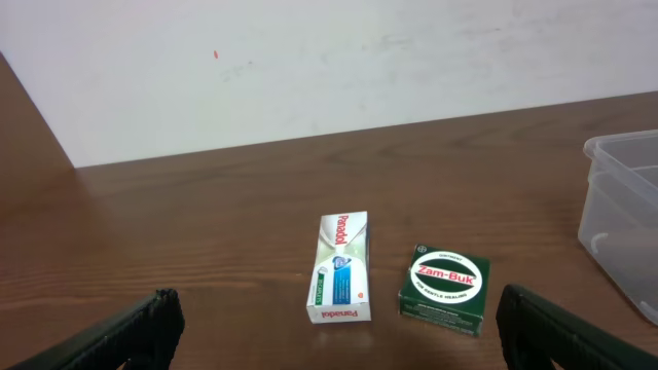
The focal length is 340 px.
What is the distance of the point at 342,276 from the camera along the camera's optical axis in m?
0.281

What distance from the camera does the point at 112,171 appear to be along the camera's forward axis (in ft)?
2.023

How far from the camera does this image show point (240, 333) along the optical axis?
0.928ft

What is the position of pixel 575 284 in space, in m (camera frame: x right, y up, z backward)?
(0.204, -0.082, -0.276)

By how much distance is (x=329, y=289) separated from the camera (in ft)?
0.904

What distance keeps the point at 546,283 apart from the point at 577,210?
0.119m

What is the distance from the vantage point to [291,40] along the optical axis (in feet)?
1.754

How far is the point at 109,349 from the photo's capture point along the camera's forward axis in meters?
0.067

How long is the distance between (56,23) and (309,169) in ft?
1.529

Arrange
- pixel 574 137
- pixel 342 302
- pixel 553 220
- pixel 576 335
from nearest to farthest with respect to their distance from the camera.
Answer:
pixel 576 335
pixel 342 302
pixel 553 220
pixel 574 137

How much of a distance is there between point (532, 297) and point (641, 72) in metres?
0.697

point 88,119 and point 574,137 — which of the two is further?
point 88,119

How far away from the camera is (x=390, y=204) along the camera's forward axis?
16.05 inches

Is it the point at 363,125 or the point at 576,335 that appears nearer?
the point at 576,335

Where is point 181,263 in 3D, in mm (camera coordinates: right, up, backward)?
(-166, -86, -370)

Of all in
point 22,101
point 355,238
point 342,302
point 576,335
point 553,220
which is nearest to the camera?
point 576,335

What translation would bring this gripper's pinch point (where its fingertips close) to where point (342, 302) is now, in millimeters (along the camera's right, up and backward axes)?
(10, -59, -169)

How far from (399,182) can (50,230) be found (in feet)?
1.616

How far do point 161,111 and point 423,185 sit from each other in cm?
47.3

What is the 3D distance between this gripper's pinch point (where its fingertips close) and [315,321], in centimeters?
19.7

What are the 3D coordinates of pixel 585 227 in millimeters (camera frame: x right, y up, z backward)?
(228, -37, -296)

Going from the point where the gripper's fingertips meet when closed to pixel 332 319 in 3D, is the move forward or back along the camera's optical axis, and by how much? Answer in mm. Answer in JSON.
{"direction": "forward", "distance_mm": 177}

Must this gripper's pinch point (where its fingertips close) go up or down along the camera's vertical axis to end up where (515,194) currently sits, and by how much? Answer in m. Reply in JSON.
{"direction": "up", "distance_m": 0.023}

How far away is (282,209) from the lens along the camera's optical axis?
432 millimetres

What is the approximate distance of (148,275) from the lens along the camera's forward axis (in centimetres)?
35.9

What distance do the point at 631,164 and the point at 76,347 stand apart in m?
0.375

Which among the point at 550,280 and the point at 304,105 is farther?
the point at 304,105
